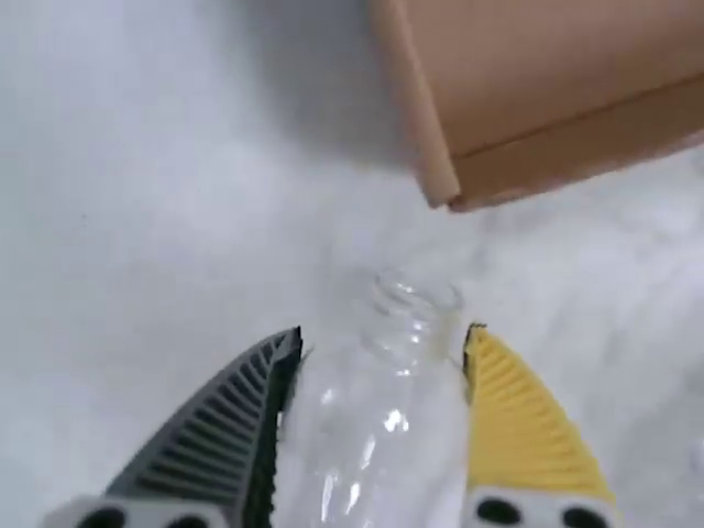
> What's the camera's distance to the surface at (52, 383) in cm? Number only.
15.8
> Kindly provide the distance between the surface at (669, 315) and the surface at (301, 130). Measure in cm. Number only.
12.2
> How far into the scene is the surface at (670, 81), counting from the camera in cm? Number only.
13.4
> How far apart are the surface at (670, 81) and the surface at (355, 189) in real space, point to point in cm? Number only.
9.0
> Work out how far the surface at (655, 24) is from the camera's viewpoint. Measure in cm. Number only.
13.1
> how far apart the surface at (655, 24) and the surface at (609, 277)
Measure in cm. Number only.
7.0
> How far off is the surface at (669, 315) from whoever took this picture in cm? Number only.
15.0
